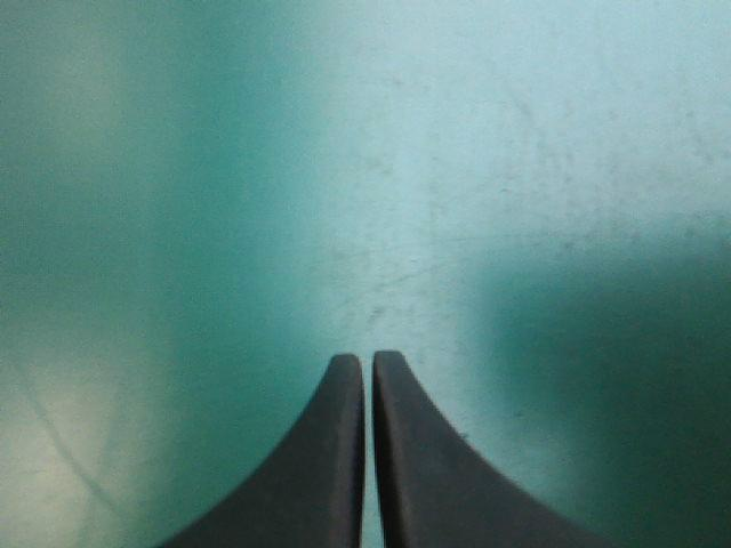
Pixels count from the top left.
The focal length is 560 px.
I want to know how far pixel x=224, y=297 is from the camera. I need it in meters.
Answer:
0.294
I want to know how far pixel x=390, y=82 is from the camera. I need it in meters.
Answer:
0.327
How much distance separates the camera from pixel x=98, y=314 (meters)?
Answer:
0.285
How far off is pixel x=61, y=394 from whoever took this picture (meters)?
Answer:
0.276
